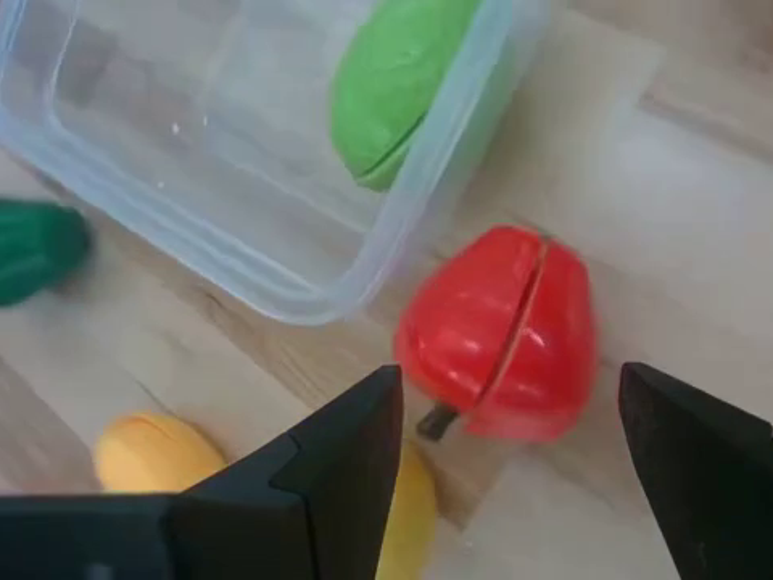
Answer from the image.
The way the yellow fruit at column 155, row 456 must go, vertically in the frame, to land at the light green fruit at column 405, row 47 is up.
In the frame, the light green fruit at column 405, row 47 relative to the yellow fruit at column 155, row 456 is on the right.
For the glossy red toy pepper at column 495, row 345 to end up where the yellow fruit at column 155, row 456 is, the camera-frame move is 12.5 centimetres left, 4.9 centimetres down and 6.3 centimetres forward.
